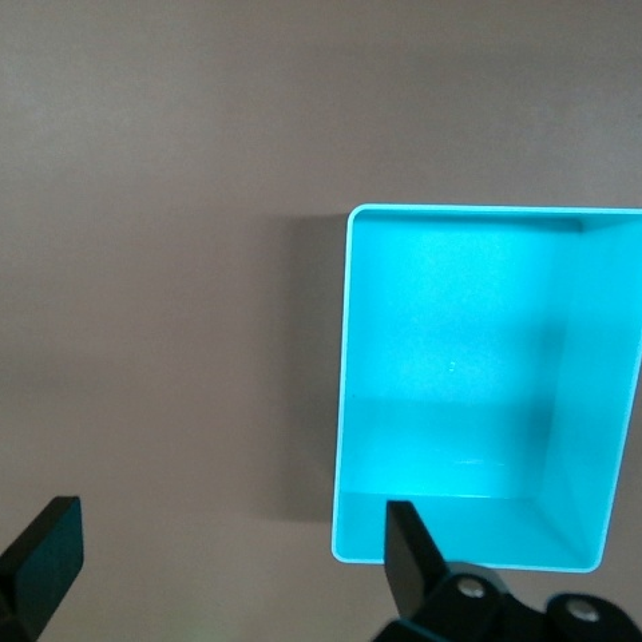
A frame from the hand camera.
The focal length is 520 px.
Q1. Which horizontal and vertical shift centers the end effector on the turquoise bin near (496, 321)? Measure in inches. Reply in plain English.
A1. In the wrist camera view, aligning the jaws with the turquoise bin takes a move of 9.2 in to the right and 0.8 in up.

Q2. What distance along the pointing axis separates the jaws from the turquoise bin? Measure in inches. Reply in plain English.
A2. Along where the gripper points, the separation between its tips and the turquoise bin is 13.6 in.

